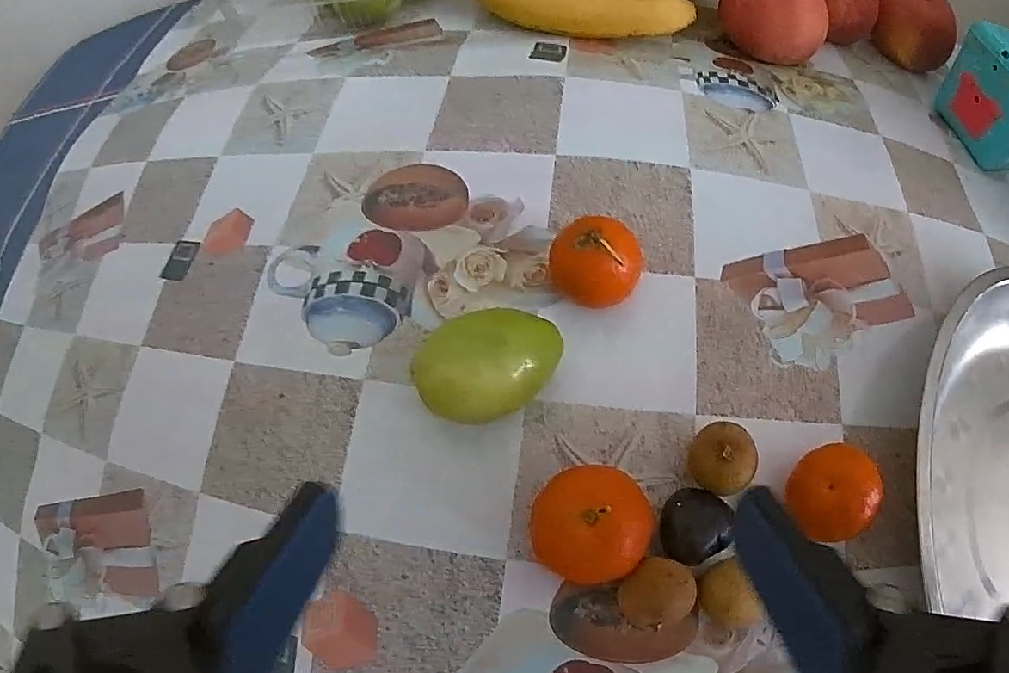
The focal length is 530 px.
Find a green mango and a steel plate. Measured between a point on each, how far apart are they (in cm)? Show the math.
Green mango: at (485, 363), depth ≈ 17.5 cm
Steel plate: at (982, 425), depth ≈ 18.6 cm
Difference across the image ≈ 23.9 cm
Depth difference = 18.6 - 17.5 = 1.1 cm
Straight-line distance = sqrt(difference across the image^2 + depth difference^2) = sqrt(23.9^2 + 1.1^2) = 23.9 cm
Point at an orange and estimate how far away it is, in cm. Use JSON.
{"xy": [590, 519], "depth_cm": 15.2}
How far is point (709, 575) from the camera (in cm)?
15.8
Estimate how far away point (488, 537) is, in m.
0.182
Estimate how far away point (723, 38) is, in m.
0.306
